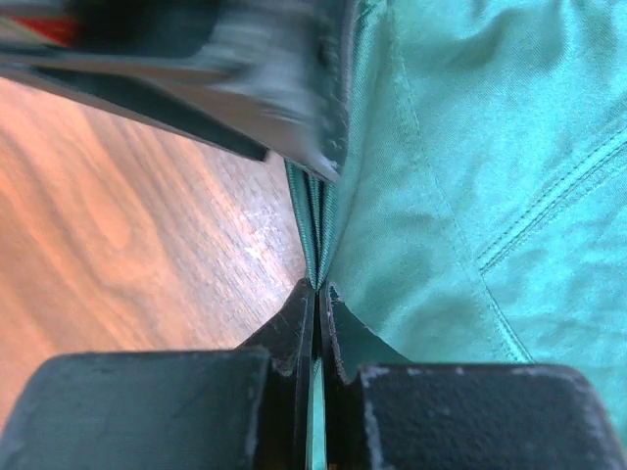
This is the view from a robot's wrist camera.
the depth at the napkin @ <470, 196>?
Around 173mm
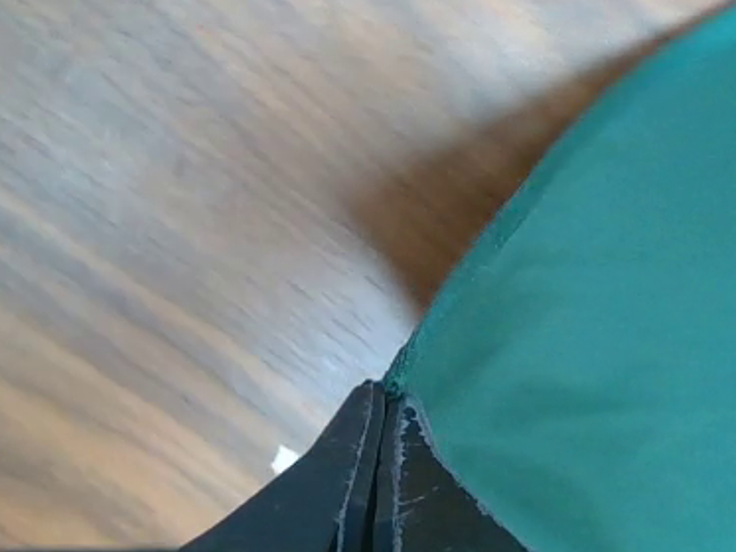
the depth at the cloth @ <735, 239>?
Around 212mm
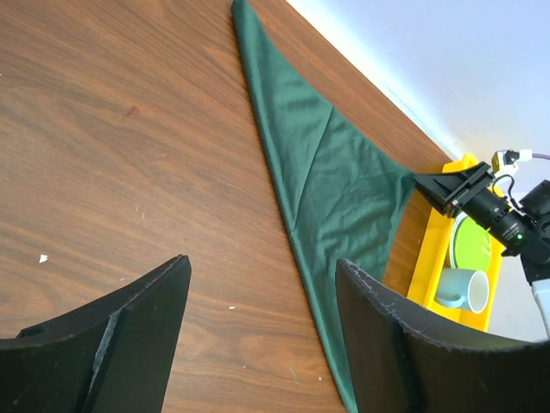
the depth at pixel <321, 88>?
Around 575mm
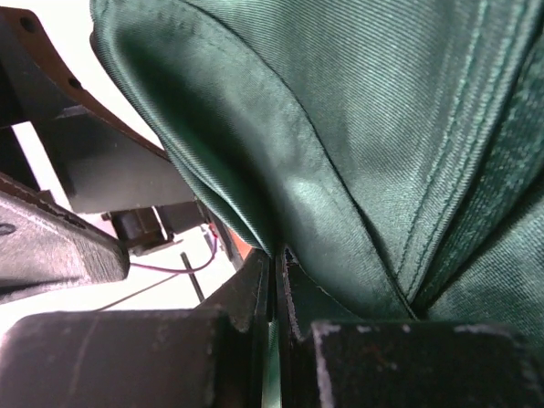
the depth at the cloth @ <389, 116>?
Around 74mm
